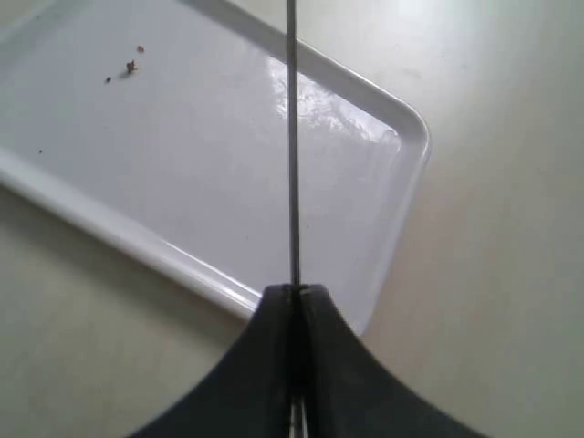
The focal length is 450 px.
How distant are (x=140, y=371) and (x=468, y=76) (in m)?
0.330

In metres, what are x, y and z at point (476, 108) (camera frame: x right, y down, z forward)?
(0.150, -0.073, 0.364)

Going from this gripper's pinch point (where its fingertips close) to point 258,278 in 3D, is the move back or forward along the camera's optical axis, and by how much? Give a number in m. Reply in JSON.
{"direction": "forward", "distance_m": 0.127}

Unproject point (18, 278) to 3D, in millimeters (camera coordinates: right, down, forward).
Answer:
(-129, 38, 215)

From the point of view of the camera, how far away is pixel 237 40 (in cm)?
31.9

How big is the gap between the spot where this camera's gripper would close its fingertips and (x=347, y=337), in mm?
33

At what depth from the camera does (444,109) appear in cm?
35.2

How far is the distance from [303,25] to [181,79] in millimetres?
115

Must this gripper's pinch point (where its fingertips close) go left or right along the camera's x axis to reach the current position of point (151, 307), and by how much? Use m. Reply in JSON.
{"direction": "left", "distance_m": 0.071}

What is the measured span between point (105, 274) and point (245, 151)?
0.107 m

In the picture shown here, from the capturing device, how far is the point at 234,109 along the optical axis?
0.958 ft

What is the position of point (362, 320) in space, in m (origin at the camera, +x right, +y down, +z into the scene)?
(0.040, 0.067, 0.249)

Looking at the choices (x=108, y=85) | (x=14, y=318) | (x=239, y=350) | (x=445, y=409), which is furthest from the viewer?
(x=108, y=85)

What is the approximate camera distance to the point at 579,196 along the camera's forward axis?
0.352 meters

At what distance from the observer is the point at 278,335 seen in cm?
8.9

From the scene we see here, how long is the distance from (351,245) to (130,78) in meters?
0.171

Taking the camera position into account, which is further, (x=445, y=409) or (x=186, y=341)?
(x=445, y=409)

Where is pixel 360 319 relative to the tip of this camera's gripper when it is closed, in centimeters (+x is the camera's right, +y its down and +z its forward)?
(3.7, 3.5, 13.0)

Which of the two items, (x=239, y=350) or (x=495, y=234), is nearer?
(x=239, y=350)

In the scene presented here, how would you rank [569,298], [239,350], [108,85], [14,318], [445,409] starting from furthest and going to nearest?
[569,298], [108,85], [445,409], [14,318], [239,350]

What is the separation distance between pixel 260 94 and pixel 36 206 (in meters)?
0.150

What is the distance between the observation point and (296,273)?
250 millimetres

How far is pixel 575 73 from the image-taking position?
1.388 feet

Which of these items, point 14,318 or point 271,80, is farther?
point 271,80

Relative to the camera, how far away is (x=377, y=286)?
26.0 centimetres

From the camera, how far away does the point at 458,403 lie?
0.251 m

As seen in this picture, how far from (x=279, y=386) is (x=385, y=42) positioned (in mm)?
344
